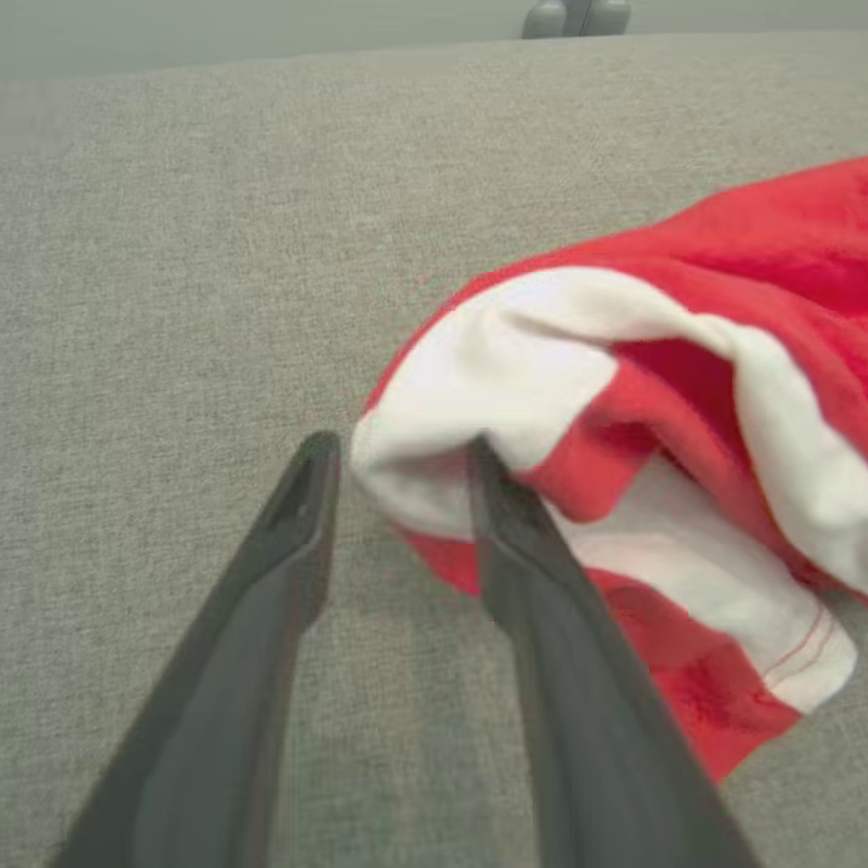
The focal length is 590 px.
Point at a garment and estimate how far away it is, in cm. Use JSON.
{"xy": [815, 364], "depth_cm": 9.2}
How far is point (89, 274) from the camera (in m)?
0.205
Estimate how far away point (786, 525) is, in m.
0.104
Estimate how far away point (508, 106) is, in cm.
26.1
